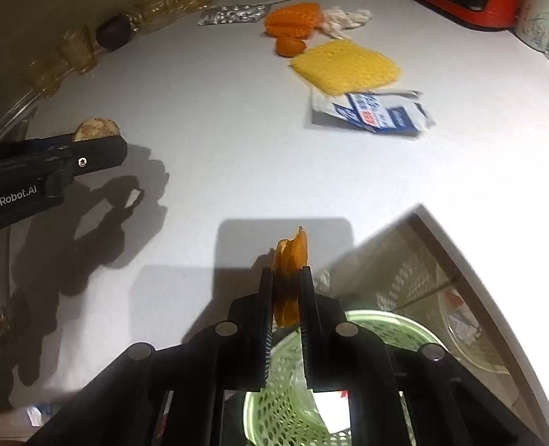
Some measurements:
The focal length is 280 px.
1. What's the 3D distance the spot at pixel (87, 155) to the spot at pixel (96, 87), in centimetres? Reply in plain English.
Going straight from the spot at pixel (87, 155) to the spot at pixel (96, 87) covers 34.4 cm.
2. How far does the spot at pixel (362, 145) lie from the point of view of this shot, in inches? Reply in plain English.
From where the picture was taken, the spot at pixel (362, 145) is about 8.6 in away.
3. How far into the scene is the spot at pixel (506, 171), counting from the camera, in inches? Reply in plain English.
In camera coordinates, the spot at pixel (506, 171) has a depth of 7.5 in.
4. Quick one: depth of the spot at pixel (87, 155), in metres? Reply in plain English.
Seen from the camera, the spot at pixel (87, 155) lies at a depth of 0.118 m.
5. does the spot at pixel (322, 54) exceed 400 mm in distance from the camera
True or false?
False.
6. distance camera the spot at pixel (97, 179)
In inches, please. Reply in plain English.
The spot at pixel (97, 179) sits 9.8 in from the camera.
